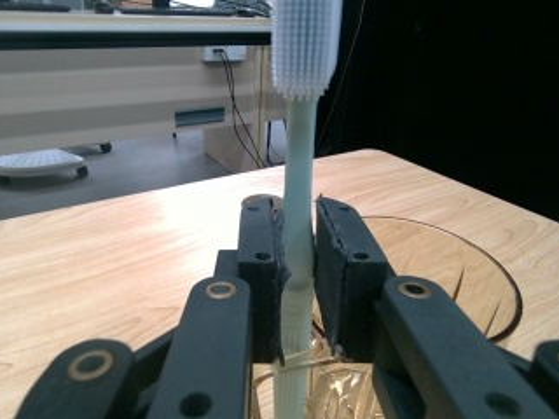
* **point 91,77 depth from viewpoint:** 125 cm
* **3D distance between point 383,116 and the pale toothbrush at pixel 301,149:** 159 cm
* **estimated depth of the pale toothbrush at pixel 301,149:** 10 cm
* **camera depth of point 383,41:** 150 cm
